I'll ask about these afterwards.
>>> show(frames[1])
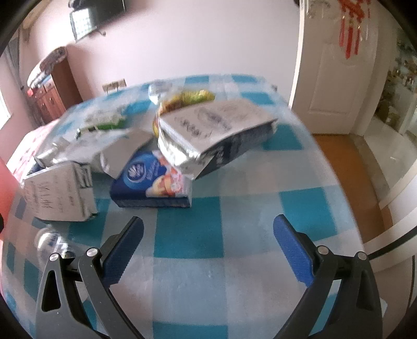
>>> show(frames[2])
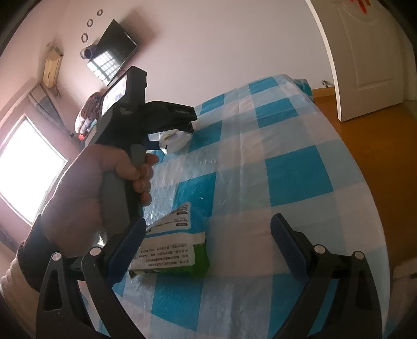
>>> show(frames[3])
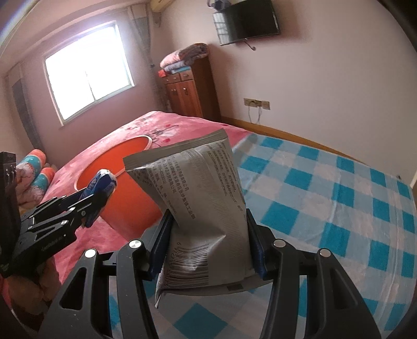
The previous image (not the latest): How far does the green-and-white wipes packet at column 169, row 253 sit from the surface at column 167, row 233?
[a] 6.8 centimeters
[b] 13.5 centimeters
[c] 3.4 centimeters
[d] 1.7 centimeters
d
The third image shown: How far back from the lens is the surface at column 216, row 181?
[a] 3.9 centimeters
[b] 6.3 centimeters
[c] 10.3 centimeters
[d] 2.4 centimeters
c
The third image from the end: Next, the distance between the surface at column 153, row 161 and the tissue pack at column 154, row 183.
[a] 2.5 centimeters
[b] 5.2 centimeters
a
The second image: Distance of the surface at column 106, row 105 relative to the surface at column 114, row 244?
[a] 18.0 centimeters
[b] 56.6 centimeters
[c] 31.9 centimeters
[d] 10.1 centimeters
a
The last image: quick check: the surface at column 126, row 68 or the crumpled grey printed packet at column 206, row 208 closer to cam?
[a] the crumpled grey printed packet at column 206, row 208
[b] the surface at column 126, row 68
a
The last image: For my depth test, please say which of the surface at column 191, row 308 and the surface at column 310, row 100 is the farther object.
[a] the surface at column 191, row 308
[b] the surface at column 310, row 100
b
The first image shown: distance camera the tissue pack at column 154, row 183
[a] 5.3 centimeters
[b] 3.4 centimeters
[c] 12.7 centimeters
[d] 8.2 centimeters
c
